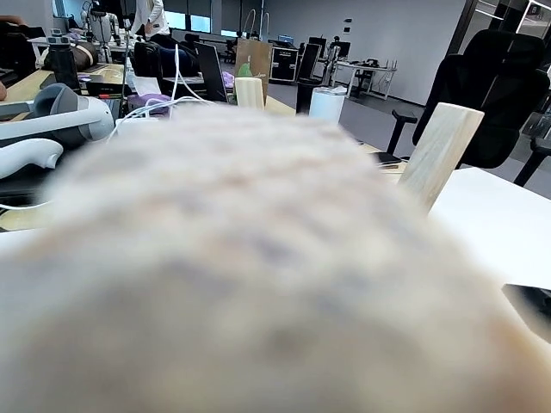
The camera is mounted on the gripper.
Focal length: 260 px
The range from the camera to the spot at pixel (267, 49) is 114 centimetres.
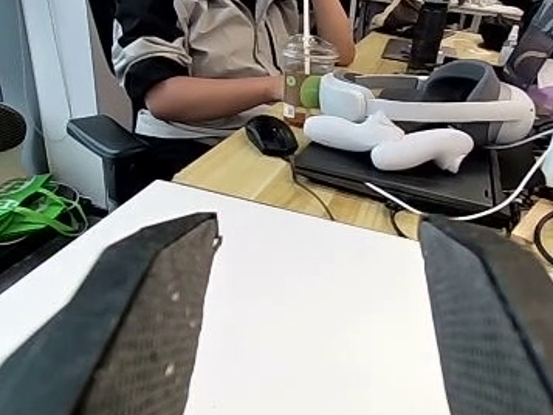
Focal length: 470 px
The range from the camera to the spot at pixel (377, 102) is 59 centimetres.
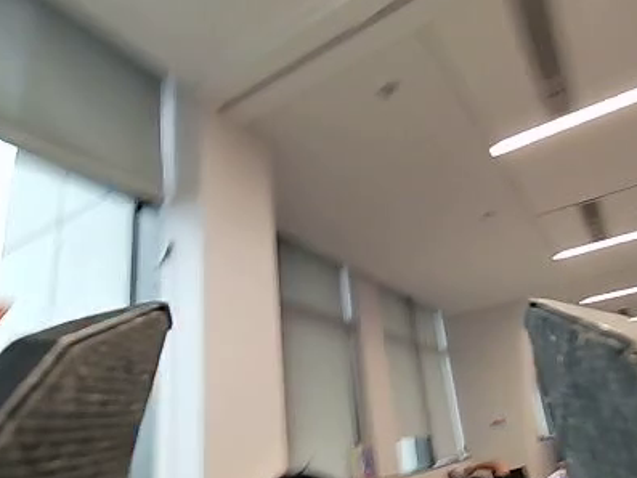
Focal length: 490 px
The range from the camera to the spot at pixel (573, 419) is 7 centimetres.
